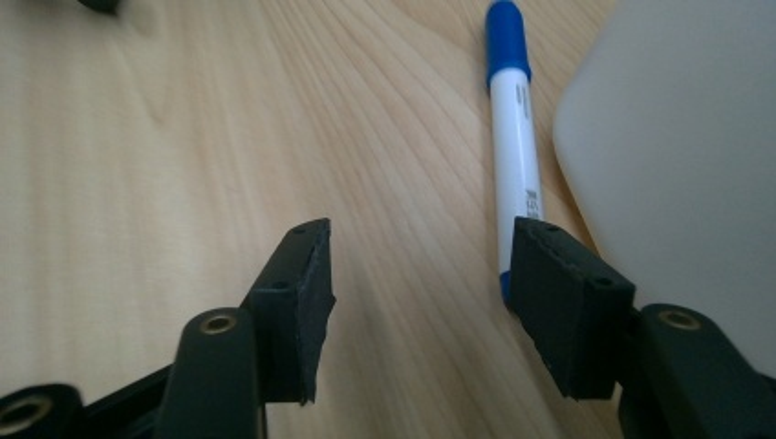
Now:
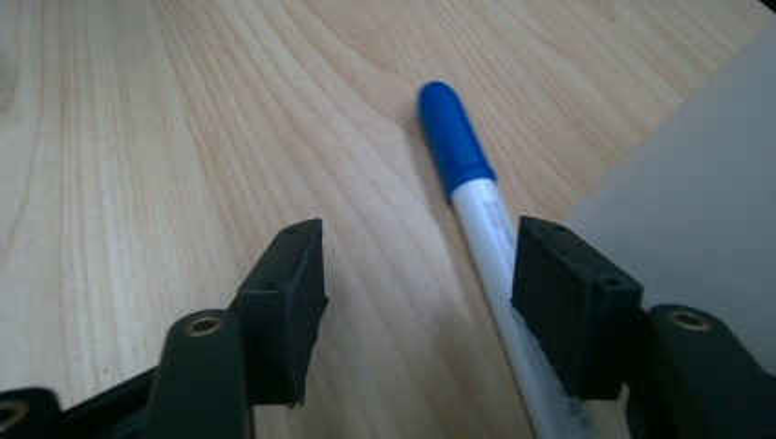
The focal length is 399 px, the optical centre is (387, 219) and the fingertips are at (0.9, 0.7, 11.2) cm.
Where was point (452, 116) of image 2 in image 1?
[508, 24]
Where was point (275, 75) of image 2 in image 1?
[347, 14]
